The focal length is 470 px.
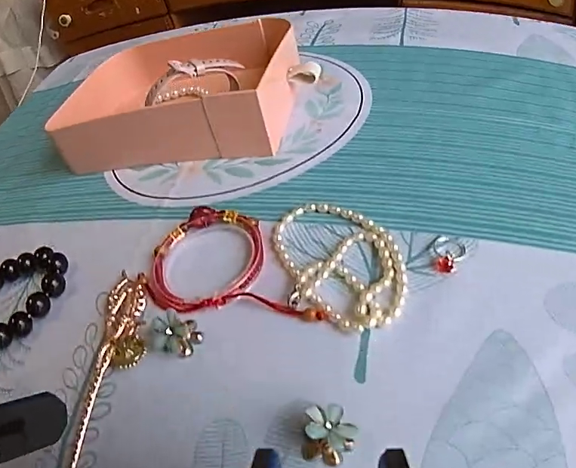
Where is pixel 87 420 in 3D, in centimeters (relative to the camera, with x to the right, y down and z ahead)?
(-9.6, 8.2, 18.9)

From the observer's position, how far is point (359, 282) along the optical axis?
208mm

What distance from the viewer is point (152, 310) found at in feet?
0.743

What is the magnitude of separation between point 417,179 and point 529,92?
0.145 m

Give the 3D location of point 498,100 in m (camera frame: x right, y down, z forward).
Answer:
(0.147, -0.104, 0.303)

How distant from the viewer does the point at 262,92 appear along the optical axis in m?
0.268

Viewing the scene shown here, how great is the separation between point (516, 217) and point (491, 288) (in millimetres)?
52

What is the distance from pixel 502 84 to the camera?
319 mm

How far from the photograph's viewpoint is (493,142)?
0.270 metres

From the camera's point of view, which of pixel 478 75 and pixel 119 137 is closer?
pixel 119 137

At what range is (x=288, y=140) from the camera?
30.4 centimetres

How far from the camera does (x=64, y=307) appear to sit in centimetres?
24.3

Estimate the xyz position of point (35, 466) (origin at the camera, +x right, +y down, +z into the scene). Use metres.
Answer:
(-0.127, 0.104, 0.179)

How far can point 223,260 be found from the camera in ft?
0.786

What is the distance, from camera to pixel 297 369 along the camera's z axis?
188mm

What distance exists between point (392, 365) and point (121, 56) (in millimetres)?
360

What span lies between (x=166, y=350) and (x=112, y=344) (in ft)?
0.099

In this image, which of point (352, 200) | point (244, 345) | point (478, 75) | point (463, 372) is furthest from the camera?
point (478, 75)

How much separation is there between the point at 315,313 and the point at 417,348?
4.7cm

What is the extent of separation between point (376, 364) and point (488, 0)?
83.4cm

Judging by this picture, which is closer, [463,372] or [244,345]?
[463,372]

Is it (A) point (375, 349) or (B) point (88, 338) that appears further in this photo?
(B) point (88, 338)

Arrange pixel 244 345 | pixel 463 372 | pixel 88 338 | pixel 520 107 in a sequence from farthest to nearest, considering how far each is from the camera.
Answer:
pixel 520 107 → pixel 88 338 → pixel 244 345 → pixel 463 372
